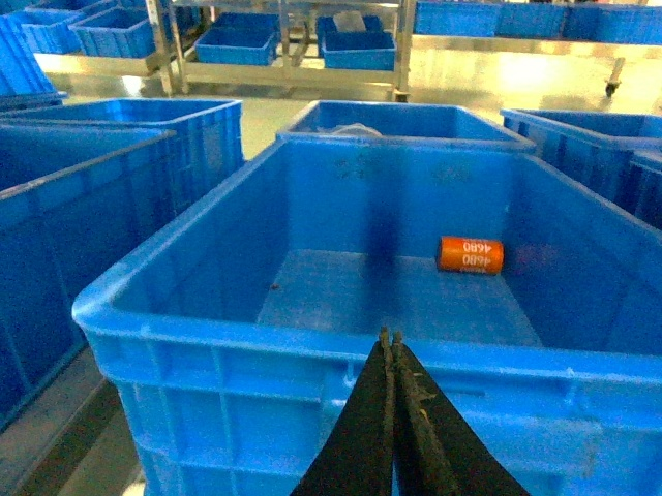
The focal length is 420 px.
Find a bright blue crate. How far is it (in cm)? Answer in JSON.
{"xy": [327, 116], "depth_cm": 94.1}
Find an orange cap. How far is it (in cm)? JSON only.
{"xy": [460, 253], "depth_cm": 53.2}
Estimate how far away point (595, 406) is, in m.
0.158
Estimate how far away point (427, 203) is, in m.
0.550
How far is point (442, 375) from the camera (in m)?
0.159
